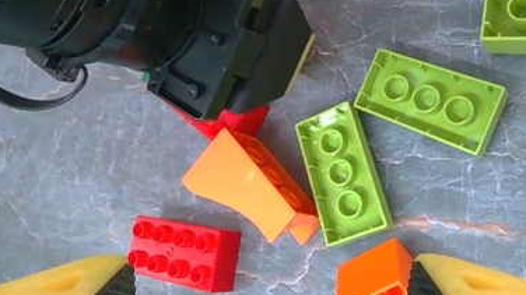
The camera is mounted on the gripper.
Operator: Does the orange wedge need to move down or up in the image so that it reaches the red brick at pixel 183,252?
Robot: Down.
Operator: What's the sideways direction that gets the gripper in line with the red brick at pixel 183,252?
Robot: Left.
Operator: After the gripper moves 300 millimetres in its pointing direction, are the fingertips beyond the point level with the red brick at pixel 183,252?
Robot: Yes.
